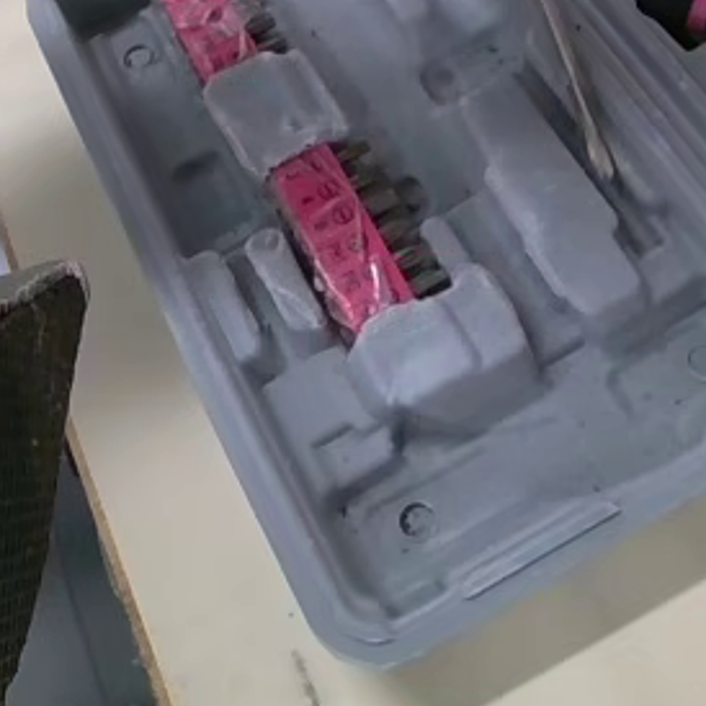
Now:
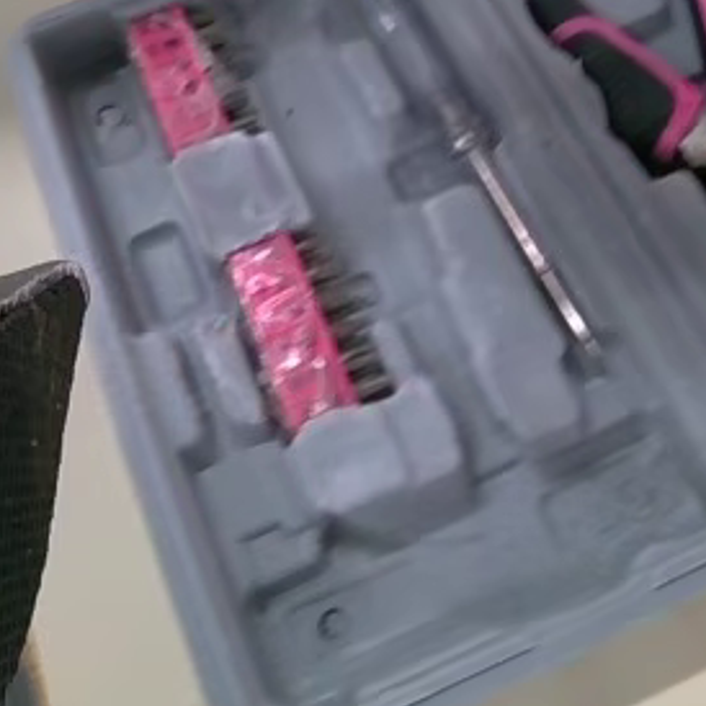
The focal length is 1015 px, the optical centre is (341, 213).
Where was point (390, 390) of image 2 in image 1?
[446, 283]
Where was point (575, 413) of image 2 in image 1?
[636, 284]
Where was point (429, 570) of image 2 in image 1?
[505, 454]
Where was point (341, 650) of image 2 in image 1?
[426, 543]
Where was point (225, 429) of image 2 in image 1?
[286, 338]
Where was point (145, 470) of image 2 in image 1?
[213, 386]
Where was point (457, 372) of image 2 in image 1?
[512, 260]
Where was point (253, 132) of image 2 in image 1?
[282, 51]
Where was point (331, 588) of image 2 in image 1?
[409, 485]
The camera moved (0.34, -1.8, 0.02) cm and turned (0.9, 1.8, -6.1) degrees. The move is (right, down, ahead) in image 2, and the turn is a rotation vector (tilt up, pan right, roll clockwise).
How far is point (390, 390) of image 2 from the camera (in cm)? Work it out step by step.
Match in image 1: (446, 283)
Lens distortion: small
Corrected for the turn = (446, 283) rotated by (-0.9, -1.8, 6.1) degrees = (405, 308)
Shift in y = 308 - 390 = -82 px
Pixels from centre = 308 - 213 = 95 px
Depth = (focal length * move down - pixels from centre * move ahead) / shift = (1015 * (-1.8) - 95 * 0.02) / (-82) = (-1827 - 1.9) / (-82) = -1828.9 / (-82) = 22.3 cm
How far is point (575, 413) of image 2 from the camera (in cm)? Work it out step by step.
Match in image 1: (636, 284)
Lens distortion: small
Corrected for the turn = (636, 284) rotated by (-0.9, -1.8, 6.1) degrees = (592, 328)
Shift in y = 328 - 413 = -85 px
Pixels from centre = 328 - 213 = 115 px
Depth = (focal length * move down - pixels from centre * move ahead) / shift = (1015 * (-1.8) - 115 * 0.02) / (-85) = (-1827 - 2.3) / (-85) = -1829.3 / (-85) = 21.5 cm
